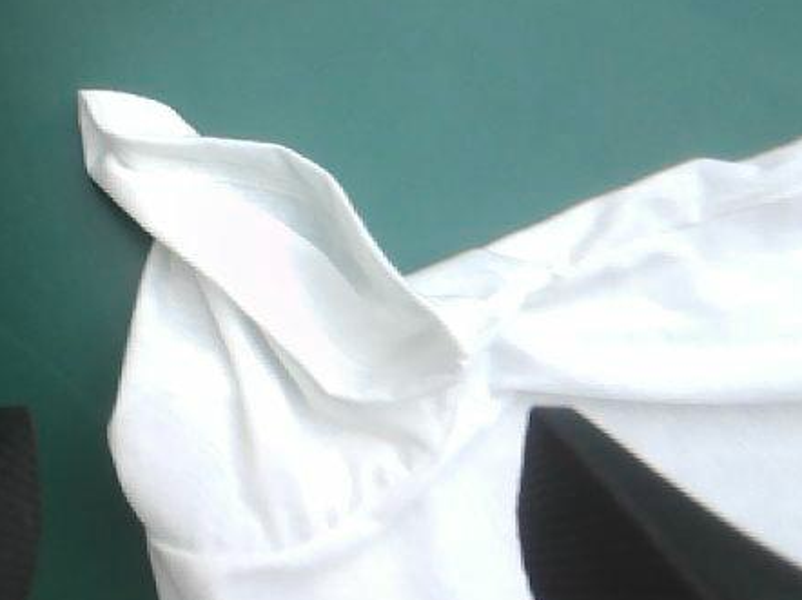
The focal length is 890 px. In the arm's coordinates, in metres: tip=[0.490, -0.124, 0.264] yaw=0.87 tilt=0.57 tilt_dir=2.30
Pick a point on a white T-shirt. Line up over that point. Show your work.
White T-shirt: pixel (318, 419)
Where the gripper would land: (236, 442)
Gap right in the image: about 0.027 m
Gap up in the image: about 0.007 m
Image right, in the arm's axes = (cos(yaw), sin(yaw)) = (cos(0.87), sin(0.87)) = (0.645, 0.764)
Image up, in the arm's axes = (-sin(yaw), cos(yaw)) = (-0.764, 0.645)
Move = gap right * image right + gap up * image up = 0.027 * (0.645, 0.764) + 0.007 * (-0.764, 0.645) = (0.012, 0.025) m
Goal = tip + move = (0.490, -0.124) + (0.012, 0.025) = (0.502, -0.099) m
Length of the move = sqrt(0.012^2 + 0.025^2) = 0.028 m
Lined up before moving (within 0.02 m)? 0.028 >= 0.02, so no
